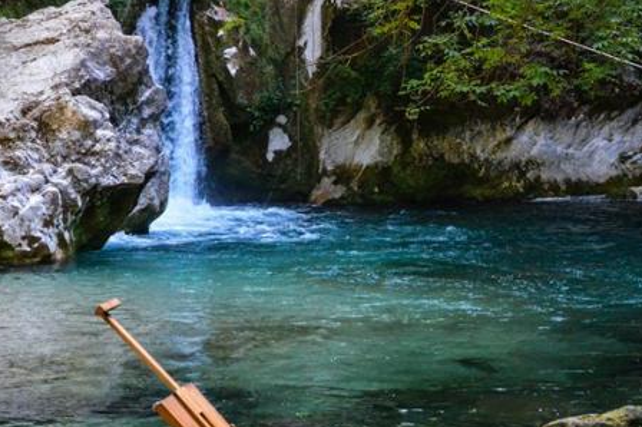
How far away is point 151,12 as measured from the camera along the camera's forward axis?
72.6ft

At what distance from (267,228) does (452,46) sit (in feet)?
28.6

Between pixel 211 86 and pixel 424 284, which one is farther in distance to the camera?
pixel 211 86

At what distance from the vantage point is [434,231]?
1753cm

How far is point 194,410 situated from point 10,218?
11.4m

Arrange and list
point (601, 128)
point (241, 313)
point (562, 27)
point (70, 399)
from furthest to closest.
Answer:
point (601, 128)
point (241, 313)
point (562, 27)
point (70, 399)

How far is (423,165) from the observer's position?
75.5 ft

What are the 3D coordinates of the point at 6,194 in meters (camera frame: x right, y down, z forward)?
(-4.34, -0.26, 14.06)

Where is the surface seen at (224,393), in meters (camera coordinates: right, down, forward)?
(-0.74, 1.37, 7.58)

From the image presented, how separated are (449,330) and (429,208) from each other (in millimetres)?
12022

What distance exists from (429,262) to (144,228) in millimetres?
5890

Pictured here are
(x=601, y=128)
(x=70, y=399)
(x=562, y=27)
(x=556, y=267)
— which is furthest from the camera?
(x=601, y=128)

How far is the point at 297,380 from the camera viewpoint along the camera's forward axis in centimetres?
789

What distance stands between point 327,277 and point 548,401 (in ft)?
19.0

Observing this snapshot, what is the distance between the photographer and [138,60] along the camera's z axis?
17.4 meters

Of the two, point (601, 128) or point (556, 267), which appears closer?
point (556, 267)

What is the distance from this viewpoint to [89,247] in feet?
51.2

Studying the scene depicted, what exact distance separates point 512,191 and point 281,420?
16411 mm

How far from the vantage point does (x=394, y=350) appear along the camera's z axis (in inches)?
347

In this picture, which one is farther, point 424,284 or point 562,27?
point 424,284

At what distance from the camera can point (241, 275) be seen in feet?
42.5

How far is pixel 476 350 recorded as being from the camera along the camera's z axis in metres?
8.76

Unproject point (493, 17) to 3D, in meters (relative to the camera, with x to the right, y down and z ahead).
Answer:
(1.48, -1.67, 8.55)
